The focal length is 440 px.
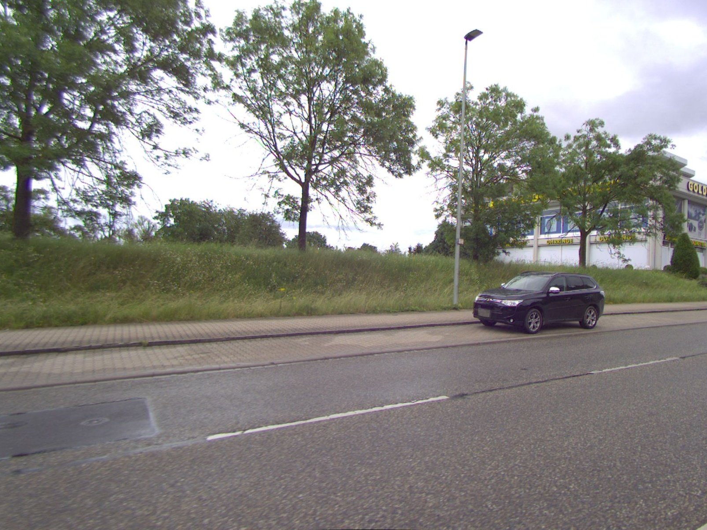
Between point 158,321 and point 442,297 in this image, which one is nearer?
point 158,321

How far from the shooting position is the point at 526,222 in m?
23.0

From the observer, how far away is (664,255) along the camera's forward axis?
134 ft

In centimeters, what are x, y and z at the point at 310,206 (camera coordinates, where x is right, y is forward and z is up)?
(-201, 2045, 262)

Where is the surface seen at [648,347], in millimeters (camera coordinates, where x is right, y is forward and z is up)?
(6439, 9262, -1727)

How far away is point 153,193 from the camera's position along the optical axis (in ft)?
54.2

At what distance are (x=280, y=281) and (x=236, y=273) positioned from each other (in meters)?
1.69

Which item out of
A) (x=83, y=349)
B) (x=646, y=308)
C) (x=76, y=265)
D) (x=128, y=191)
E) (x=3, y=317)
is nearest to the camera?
(x=83, y=349)

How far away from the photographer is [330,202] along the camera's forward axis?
70.2 ft

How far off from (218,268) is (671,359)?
14.1m

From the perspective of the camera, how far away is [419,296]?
16.6 metres

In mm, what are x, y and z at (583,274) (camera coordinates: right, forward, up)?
(14655, 27193, -586)

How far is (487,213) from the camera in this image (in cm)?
2468

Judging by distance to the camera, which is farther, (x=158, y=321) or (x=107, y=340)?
(x=158, y=321)

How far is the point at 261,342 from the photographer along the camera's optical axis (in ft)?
31.1

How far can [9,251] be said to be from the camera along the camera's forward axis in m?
14.0

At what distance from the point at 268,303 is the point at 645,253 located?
129 feet

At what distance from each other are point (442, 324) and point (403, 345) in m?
3.59

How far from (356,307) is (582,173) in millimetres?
21087

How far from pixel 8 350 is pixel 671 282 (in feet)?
124

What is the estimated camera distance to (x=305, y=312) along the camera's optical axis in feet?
46.1

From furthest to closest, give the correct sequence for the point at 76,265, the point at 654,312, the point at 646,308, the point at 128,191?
1. the point at 646,308
2. the point at 654,312
3. the point at 128,191
4. the point at 76,265

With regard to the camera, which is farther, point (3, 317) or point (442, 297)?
point (442, 297)
